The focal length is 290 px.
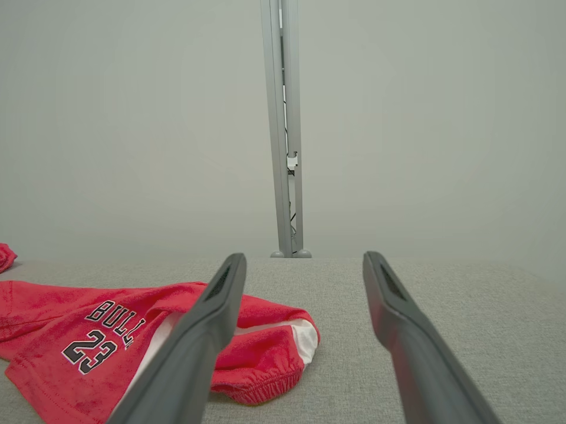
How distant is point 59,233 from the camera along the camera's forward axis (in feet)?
2.718

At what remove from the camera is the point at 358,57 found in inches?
23.78

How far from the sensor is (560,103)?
0.580m

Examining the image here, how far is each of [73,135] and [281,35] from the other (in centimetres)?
54.7

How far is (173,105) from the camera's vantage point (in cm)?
67.8

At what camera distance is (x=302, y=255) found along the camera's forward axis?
0.791 meters

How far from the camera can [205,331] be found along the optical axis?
0.075 metres

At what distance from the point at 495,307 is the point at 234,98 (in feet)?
2.003

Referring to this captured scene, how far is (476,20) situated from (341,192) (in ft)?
1.470

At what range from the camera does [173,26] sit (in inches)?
24.39

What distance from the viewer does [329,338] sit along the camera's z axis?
0.953 ft

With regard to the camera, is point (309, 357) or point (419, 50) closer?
point (309, 357)

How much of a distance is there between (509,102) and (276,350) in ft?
2.304

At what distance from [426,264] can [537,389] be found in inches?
9.05

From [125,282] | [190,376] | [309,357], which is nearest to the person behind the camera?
[190,376]

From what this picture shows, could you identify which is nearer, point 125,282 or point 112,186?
point 125,282

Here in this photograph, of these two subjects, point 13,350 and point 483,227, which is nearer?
point 13,350

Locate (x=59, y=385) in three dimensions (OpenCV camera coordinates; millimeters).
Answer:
(-173, 134, 229)

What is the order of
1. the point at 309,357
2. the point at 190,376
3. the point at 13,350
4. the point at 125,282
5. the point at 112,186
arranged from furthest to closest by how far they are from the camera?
the point at 112,186, the point at 125,282, the point at 13,350, the point at 309,357, the point at 190,376

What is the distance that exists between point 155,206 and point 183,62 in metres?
0.355

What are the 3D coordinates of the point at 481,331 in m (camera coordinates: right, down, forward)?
(0.209, 0.127, 0.293)

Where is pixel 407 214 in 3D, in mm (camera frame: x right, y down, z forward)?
(311, 6, 713)

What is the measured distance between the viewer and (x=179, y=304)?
26.6cm
